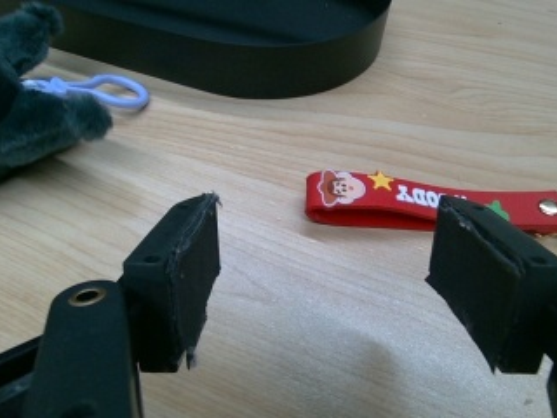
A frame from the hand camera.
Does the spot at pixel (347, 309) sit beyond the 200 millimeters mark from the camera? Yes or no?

no

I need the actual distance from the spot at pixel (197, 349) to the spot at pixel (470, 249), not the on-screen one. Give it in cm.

about 8.5 centimeters

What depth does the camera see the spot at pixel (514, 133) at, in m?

about 0.187 meters

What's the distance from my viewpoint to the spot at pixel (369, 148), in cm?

about 17.8 centimeters

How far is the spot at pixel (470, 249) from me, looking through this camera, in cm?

about 7.9 centimeters

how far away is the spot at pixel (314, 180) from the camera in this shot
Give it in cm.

about 14.6 centimeters

